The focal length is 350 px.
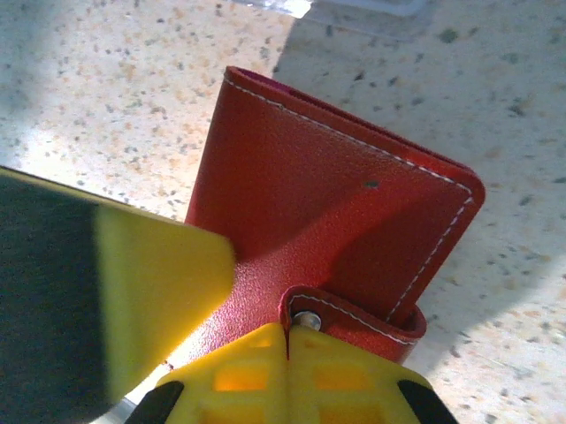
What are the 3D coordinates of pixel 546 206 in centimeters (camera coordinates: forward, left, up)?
(8.3, -6.4, 0.2)

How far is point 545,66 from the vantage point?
78mm

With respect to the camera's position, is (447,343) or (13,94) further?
(13,94)

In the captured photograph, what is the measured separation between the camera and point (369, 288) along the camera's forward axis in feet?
0.291

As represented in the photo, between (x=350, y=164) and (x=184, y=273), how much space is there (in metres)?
0.044

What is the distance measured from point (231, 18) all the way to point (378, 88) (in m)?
0.052

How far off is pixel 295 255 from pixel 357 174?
0.027m

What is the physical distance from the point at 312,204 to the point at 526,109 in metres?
0.055

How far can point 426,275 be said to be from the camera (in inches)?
3.36

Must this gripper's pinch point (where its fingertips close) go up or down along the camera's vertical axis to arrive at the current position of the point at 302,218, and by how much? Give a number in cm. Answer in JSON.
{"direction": "up", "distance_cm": 3.4}

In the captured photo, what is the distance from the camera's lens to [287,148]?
0.282 ft

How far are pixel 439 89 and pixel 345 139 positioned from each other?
30 mm

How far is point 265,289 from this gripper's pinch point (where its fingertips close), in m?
0.016

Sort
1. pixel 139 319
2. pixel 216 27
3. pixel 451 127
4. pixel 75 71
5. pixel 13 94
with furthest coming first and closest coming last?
pixel 13 94
pixel 75 71
pixel 216 27
pixel 451 127
pixel 139 319

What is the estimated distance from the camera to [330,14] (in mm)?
94

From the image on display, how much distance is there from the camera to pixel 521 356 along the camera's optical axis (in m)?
0.094

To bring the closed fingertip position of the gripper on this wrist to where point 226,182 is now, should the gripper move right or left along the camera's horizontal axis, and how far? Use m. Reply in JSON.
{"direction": "left", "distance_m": 0.017}

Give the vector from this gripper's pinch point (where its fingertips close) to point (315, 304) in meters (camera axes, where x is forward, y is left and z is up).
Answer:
(-0.003, -0.007, 0.011)

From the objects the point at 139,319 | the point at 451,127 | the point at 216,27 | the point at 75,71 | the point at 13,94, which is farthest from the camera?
the point at 13,94

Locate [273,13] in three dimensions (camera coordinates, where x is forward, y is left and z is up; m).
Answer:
(0.101, 0.003, 0.060)

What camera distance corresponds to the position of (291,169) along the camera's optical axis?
8.7 centimetres

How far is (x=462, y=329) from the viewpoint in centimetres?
9.9

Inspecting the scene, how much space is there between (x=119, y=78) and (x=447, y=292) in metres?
0.138

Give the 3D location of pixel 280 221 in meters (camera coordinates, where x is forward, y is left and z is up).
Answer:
(0.091, 0.001, -0.001)

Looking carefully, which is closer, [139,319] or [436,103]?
[139,319]

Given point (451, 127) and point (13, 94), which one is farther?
point (13, 94)

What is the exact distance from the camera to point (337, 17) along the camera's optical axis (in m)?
0.093
